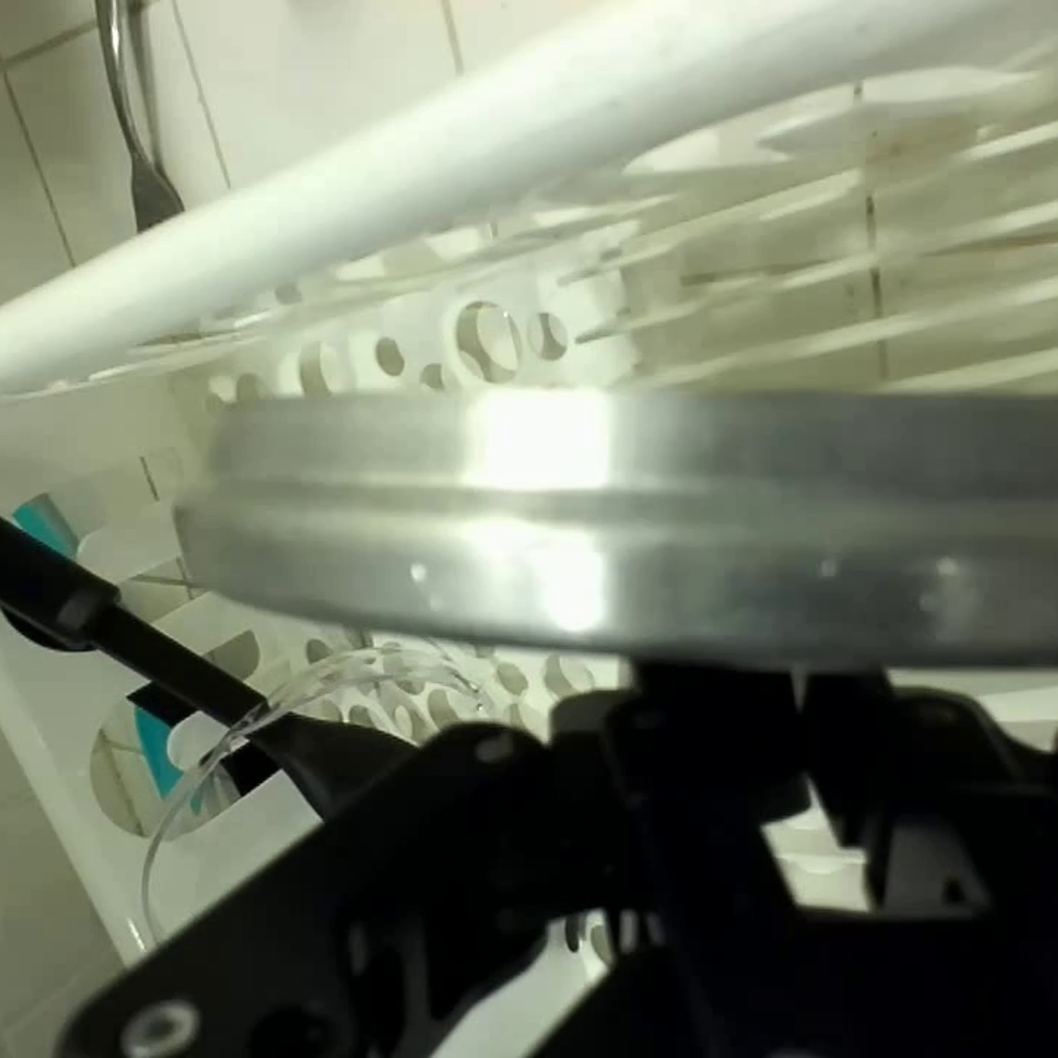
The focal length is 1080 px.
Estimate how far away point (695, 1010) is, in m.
0.075
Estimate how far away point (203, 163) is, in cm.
37.8
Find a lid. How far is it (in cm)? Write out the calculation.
Location: (772, 542)
Opposite edges: (786, 665), (791, 392)
Span in pixels = sqrt((791 - 786)^2 + (665 - 392)^2) = 273 px
Physical span ≈ 2.4 cm
Depth = focal length * physical span / span in pixels = 1080 * 2.4 / 273 = 9.5 cm
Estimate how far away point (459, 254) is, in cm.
30.8
